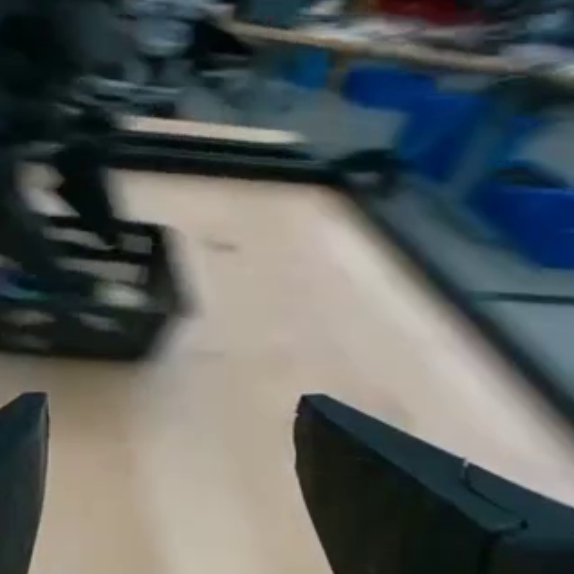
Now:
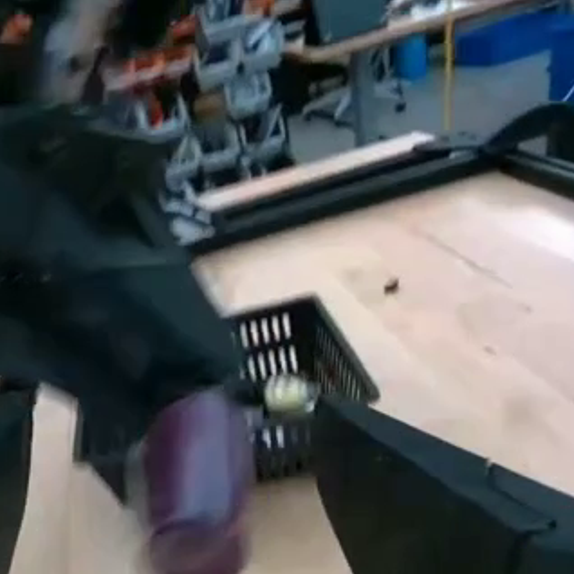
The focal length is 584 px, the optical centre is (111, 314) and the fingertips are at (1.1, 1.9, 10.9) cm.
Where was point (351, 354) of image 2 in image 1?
[179, 282]
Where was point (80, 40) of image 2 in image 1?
out of view
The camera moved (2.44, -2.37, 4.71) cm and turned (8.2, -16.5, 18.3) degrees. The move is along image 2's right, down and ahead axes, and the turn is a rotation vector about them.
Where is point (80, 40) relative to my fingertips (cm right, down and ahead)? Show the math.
In image 1: out of view, so can't triangulate
Depth by eye ≈ 14.1 cm
Right of the camera = (x - centre x) × depth / focal length = (80 - 111) × 14.1 / 584 = -0.7 cm
Down from the camera = (y - centre y) × depth / focal length = (40 - 314) × 14.1 / 584 = -6.6 cm
Offset = (right, down, depth) - fingertips = (-0.7, -6.6, 14.1) - (1.1, 1.9, 10.9) = (-1.8, -8.5, 3.2) cm
Would closing now pinch that exact spot? no
